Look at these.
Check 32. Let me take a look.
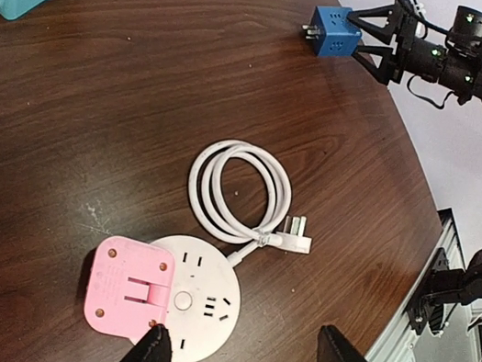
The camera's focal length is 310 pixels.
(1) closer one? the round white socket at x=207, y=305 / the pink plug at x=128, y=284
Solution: pink plug
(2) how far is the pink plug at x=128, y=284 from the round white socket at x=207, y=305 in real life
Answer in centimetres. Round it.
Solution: 7
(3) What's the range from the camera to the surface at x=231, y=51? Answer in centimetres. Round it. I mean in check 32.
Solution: 35
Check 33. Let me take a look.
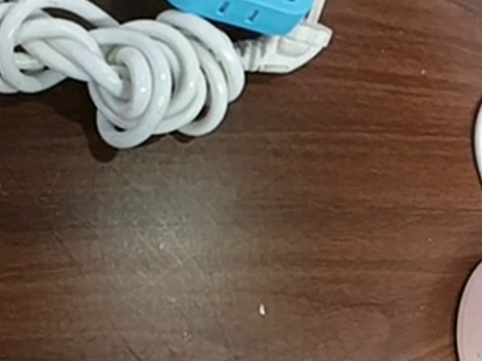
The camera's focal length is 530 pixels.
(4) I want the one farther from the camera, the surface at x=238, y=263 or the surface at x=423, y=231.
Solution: surface at x=423, y=231
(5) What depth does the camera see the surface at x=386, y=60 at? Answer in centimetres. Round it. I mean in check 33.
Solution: 30
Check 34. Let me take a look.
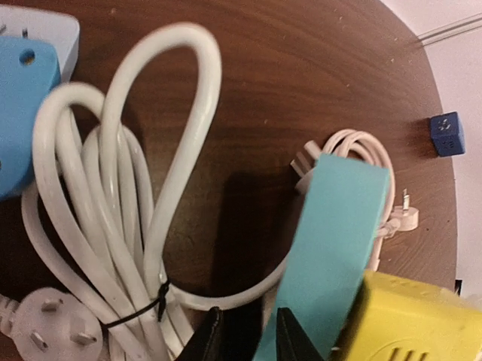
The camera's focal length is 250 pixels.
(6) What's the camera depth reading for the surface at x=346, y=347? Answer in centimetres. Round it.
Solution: 8
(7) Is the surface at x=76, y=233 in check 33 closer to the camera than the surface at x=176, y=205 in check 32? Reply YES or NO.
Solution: YES
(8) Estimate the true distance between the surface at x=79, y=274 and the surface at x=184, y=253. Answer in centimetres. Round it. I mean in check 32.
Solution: 8
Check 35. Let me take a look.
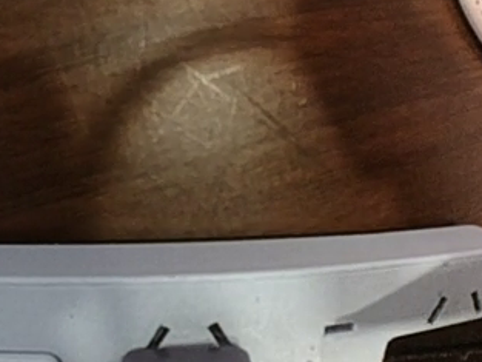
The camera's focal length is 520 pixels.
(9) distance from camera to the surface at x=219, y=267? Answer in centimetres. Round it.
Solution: 11
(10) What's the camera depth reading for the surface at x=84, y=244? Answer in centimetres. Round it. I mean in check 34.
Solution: 7
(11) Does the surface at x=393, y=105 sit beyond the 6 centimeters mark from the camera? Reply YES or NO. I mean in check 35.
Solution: YES
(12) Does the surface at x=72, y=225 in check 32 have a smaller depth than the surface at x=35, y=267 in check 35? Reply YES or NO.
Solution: NO
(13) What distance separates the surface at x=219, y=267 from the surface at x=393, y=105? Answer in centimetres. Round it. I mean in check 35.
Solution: 7
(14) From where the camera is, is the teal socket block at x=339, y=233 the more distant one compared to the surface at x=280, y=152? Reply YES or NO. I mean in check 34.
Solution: NO
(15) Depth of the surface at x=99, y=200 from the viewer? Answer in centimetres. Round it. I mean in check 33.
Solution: 22
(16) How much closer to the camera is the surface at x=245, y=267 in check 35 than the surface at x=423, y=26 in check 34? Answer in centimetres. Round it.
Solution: 36
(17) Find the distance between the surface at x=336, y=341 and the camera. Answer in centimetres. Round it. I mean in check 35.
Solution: 12
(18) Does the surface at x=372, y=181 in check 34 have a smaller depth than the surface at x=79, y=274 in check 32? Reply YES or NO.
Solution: YES
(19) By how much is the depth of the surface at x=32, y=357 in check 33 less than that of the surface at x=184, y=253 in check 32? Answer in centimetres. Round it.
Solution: 3
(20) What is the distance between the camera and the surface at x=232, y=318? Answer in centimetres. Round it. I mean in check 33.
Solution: 23
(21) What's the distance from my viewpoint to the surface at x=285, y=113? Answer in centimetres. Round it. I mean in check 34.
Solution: 17
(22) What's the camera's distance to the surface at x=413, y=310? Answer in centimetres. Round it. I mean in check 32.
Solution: 42
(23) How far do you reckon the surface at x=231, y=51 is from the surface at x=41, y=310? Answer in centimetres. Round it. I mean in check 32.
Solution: 33
